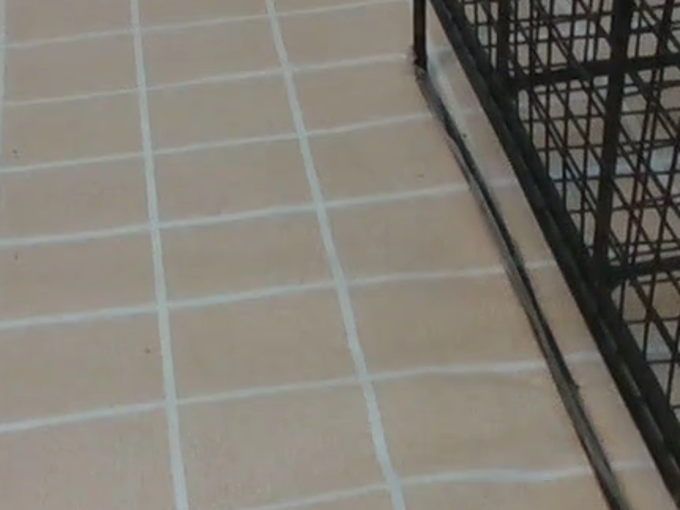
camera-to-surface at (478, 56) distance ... 41 centimeters.
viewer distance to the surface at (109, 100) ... 46 centimeters.
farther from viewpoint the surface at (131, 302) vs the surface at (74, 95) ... The surface at (74, 95).
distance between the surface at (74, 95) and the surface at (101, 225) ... 7 centimeters.
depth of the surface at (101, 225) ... 41 centimeters.
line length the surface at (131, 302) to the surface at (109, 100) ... 11 centimeters.
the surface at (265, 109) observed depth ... 45 centimeters.
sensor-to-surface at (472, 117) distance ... 44 centimeters.
